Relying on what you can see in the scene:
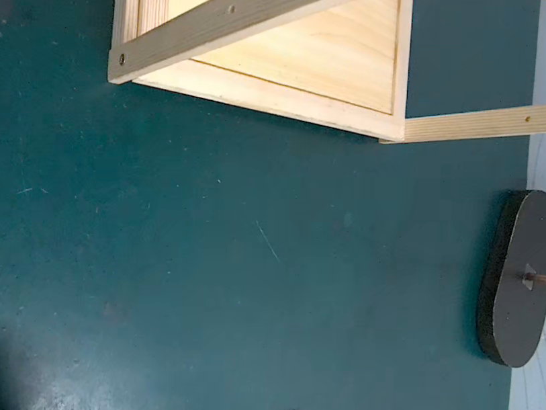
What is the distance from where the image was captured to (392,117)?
46.0 cm

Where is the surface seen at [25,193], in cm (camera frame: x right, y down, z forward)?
(-14.1, -0.6, 23.3)

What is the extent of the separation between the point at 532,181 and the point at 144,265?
2.144ft

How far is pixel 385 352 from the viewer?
51.7 cm

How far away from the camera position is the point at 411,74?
53.1 cm

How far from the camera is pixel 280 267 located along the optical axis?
0.397m

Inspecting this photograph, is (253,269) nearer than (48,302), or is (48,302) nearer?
(48,302)

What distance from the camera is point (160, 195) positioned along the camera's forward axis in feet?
0.994

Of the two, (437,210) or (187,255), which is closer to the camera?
(187,255)

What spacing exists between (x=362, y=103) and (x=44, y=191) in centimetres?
28.8

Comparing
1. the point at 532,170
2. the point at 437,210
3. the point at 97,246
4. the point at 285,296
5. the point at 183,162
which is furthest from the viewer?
the point at 532,170

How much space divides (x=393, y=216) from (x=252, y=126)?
0.693ft

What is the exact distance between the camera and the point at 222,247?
34.8cm

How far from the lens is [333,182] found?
17.46 inches

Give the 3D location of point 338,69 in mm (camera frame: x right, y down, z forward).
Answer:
(49, -105, 407)

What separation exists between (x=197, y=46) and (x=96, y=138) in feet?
0.318

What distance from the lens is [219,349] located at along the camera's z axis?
35.0 centimetres

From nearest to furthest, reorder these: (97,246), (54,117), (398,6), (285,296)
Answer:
(54,117), (97,246), (285,296), (398,6)

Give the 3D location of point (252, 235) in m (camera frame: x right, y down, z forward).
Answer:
(-0.019, 0.022, 0.371)

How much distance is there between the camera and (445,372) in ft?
1.989

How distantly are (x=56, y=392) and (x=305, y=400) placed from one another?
24.0 centimetres

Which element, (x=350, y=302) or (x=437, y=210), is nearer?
(x=350, y=302)

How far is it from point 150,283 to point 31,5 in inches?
7.12
